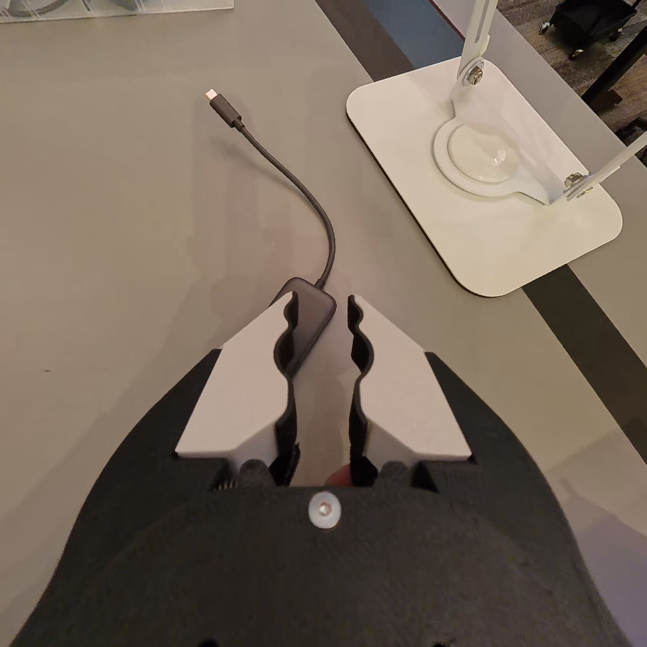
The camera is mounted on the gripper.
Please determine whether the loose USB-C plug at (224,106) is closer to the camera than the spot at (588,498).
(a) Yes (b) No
(b) No
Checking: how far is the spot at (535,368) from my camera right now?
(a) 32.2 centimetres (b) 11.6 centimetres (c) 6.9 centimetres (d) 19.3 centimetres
(d) 19.3 centimetres
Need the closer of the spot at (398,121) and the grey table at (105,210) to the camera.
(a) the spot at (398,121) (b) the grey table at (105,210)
(b) the grey table at (105,210)
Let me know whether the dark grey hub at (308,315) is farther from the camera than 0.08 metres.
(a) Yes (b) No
(a) Yes
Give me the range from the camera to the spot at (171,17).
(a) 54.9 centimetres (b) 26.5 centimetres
(b) 26.5 centimetres
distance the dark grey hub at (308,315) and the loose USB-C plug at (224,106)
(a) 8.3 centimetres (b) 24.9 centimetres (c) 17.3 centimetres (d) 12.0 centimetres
(c) 17.3 centimetres
